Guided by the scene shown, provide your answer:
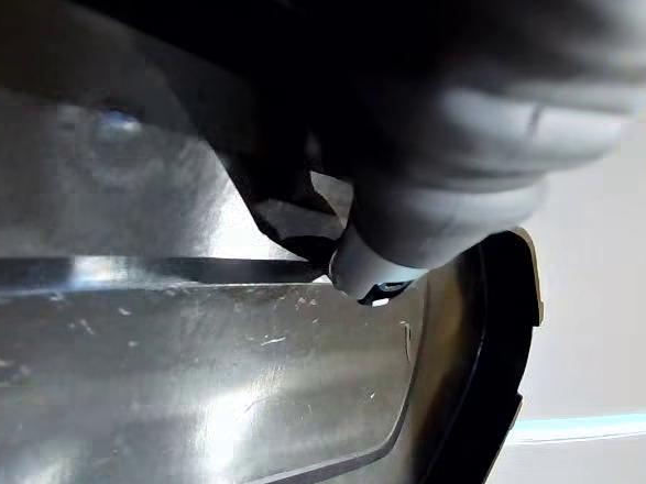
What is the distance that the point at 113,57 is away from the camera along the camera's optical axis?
100 millimetres

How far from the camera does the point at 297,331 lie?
0.15 meters

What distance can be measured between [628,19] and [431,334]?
0.19 m

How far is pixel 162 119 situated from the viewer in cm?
10.8

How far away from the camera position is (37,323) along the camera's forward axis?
101 mm

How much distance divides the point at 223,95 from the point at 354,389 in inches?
5.87

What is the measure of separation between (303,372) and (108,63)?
0.14m

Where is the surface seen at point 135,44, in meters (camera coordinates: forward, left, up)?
(0.102, 0.055, 0.058)

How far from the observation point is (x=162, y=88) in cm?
10.6

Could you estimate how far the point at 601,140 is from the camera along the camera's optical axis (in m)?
0.06

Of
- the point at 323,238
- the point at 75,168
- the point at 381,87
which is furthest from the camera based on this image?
the point at 323,238

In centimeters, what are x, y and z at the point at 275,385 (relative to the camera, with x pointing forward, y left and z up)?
(14.6, 2.1, -6.4)

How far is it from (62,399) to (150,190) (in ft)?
0.24

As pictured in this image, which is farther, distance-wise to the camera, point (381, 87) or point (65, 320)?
point (65, 320)

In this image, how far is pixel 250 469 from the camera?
14.5 cm

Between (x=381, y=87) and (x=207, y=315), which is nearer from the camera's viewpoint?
(x=381, y=87)

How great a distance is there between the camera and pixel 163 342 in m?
0.12

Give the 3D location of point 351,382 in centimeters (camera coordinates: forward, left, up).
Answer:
(17.1, -1.5, -7.4)

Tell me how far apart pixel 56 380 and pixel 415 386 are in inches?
7.10

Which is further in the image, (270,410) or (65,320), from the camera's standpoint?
(270,410)

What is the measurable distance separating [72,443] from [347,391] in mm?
114

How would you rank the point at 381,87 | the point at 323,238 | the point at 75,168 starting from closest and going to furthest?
the point at 381,87, the point at 75,168, the point at 323,238

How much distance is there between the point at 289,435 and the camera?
0.15 m
